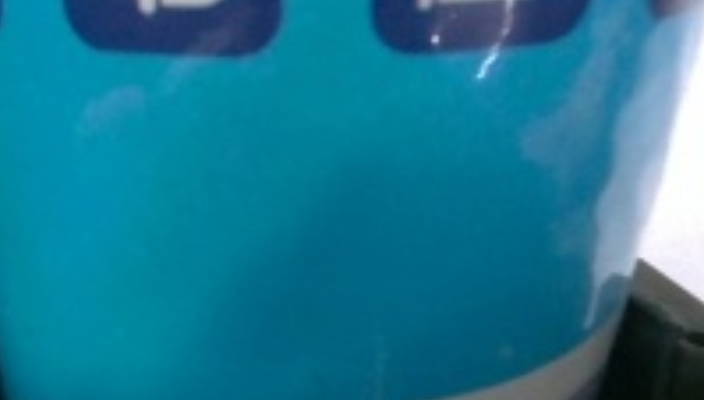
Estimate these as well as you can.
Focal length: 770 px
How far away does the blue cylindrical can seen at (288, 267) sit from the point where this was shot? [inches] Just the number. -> 2.2
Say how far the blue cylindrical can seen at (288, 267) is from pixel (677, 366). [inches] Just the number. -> 1.8
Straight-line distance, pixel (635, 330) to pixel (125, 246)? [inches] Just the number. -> 2.3
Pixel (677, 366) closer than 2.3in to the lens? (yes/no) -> no
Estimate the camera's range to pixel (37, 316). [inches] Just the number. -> 2.5
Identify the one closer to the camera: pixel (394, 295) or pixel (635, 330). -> pixel (394, 295)
